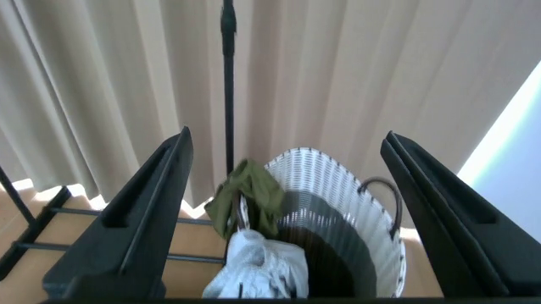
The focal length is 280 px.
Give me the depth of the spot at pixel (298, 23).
~27.4 inches
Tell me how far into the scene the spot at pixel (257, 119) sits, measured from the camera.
~34.2 inches
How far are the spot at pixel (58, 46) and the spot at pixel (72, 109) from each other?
~7.2 inches
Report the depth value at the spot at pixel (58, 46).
~27.2 inches
